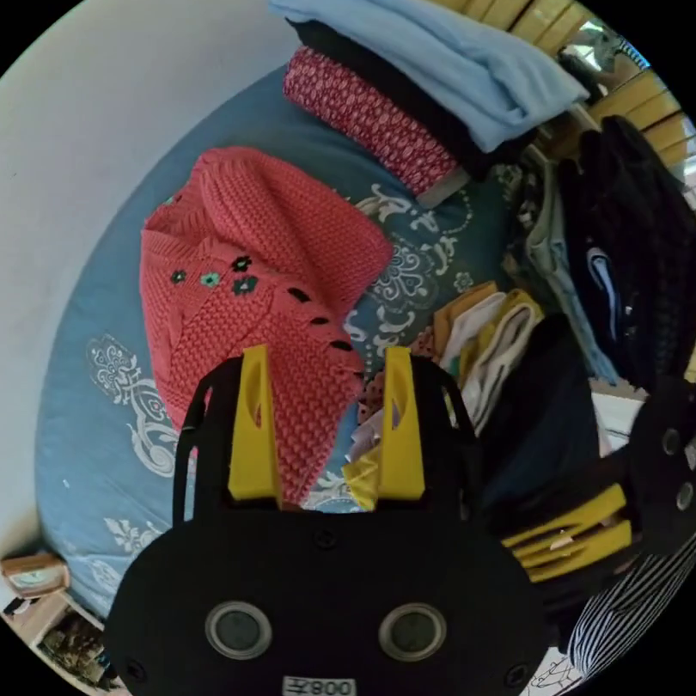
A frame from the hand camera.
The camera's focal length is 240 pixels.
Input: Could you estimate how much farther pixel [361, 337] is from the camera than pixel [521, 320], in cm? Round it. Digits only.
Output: 15
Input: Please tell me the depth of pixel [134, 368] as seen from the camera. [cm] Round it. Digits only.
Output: 29
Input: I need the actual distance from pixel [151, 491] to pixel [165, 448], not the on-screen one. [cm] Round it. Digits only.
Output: 11
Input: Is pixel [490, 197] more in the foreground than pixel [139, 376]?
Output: no
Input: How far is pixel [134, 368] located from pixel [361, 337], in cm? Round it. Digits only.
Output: 37
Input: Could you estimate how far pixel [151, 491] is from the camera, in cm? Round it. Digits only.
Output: 29
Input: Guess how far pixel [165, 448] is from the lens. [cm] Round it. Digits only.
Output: 30
